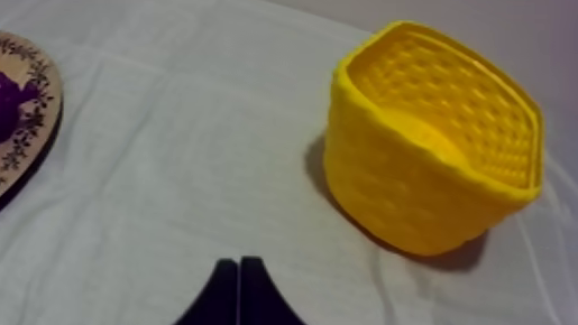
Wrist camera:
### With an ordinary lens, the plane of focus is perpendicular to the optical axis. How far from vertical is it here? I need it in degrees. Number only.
43

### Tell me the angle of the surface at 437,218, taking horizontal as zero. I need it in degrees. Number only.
84

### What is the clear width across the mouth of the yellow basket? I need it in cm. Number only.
21.4

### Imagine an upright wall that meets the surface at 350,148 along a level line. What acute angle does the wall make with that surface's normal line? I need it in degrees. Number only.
81

